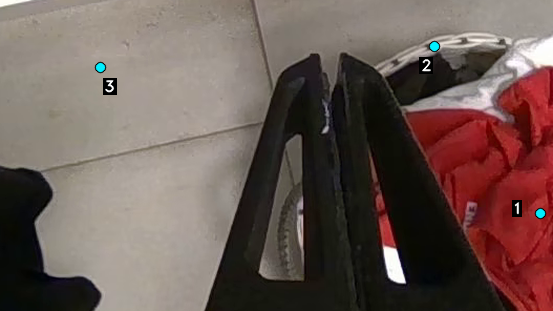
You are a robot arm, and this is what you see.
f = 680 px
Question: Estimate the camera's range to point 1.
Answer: 26.7 inches

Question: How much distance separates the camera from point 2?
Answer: 30.8 inches

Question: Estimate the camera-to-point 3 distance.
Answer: 42.2 inches

